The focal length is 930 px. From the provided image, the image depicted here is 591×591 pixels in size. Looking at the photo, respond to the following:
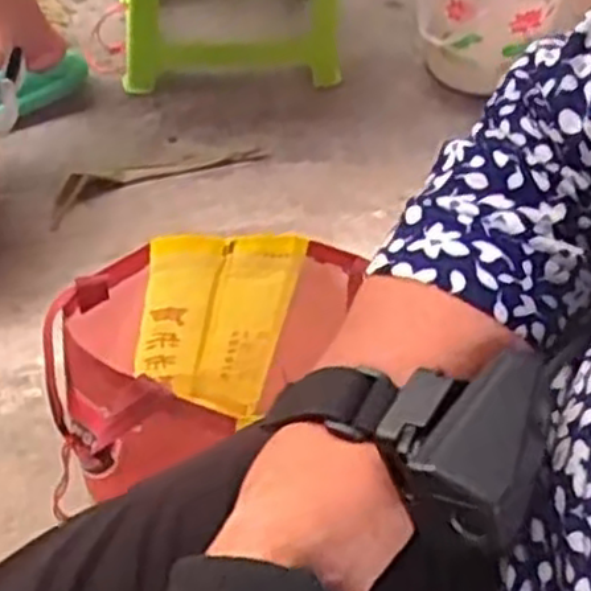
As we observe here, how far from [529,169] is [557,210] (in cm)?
1.9

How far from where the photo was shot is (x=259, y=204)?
3.922 feet

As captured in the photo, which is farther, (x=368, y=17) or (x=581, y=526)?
(x=368, y=17)

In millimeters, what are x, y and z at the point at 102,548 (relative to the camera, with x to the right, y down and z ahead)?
(-77, 101, 377)

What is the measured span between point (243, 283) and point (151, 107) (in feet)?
2.020

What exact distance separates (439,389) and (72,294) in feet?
1.293

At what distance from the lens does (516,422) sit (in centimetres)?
29.6

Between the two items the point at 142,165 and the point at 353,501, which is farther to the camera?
the point at 142,165

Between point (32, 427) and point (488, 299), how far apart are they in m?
0.691

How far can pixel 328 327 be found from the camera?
78.7 centimetres

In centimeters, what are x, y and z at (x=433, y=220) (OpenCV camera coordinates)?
(5.4, -3.0, 36.4)

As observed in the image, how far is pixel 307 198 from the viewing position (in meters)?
1.220

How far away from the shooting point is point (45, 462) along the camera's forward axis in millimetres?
893

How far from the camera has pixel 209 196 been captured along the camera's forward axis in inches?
46.65

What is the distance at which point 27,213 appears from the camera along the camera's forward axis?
1.174 m

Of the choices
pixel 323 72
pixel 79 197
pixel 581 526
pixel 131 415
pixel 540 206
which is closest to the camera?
pixel 581 526

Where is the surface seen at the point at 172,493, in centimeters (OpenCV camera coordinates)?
(-5.2, 8.3, 39.5)

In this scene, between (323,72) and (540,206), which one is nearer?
(540,206)

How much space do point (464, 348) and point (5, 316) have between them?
811mm

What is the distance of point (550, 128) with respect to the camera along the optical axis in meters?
0.360

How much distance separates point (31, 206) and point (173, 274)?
519mm

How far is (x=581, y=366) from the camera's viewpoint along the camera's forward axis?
34.5 cm

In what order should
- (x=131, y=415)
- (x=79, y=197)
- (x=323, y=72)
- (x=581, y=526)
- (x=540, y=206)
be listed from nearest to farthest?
(x=581, y=526) < (x=540, y=206) < (x=131, y=415) < (x=79, y=197) < (x=323, y=72)
